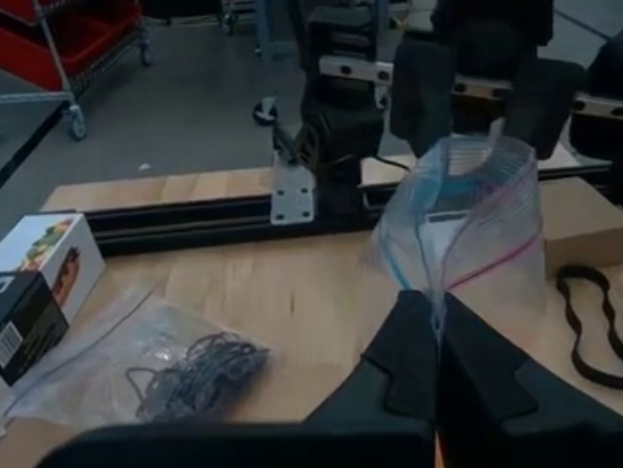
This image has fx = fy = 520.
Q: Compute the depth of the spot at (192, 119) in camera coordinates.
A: approximately 2.819 metres
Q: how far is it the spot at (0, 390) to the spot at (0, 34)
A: approximately 2.631 metres
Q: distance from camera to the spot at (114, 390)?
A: approximately 0.413 metres
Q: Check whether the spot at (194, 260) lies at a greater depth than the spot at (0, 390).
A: yes
